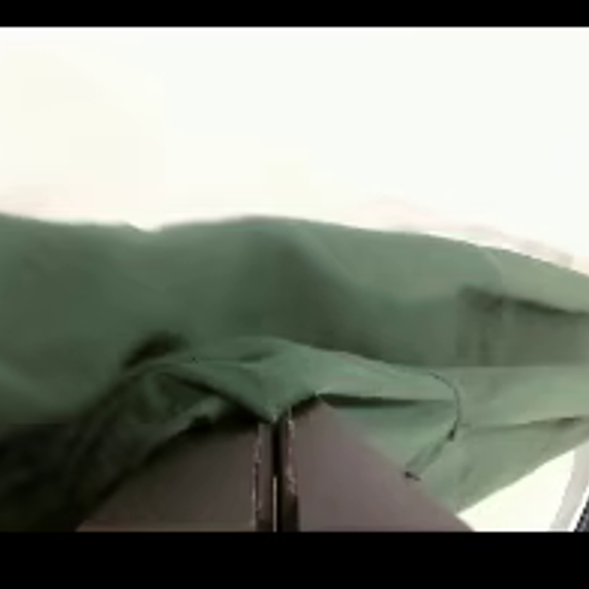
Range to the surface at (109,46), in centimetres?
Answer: Around 16.8 centimetres
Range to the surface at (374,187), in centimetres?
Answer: Around 27.1 centimetres
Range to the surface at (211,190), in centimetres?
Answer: Around 20.8 centimetres
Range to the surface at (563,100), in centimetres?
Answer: Around 37.3 centimetres
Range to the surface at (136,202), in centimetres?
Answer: Around 18.9 centimetres
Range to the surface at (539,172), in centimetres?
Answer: Around 38.5 centimetres
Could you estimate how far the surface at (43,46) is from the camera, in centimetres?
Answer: Around 15.6 centimetres
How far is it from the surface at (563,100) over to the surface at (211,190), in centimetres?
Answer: Around 24.2 centimetres
